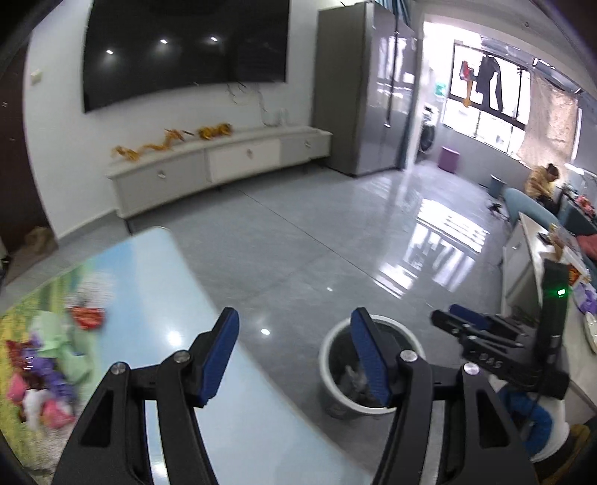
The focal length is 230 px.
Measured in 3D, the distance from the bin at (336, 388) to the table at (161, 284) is 0.37 m.
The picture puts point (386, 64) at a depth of 1.40 m.
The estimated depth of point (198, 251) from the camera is 1.10 m.
